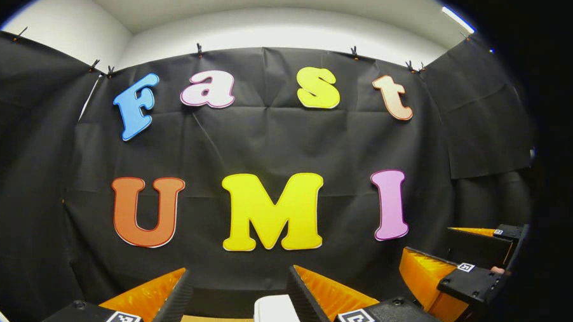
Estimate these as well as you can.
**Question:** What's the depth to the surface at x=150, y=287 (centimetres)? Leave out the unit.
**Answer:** 7.7

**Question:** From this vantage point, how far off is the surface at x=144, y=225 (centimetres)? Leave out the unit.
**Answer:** 52.2

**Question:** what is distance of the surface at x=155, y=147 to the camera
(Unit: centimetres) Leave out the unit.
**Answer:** 61.6

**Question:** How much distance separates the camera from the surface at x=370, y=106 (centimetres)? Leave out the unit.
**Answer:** 79.4

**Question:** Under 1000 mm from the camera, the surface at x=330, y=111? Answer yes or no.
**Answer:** Yes

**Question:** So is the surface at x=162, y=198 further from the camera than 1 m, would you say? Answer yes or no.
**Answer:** No

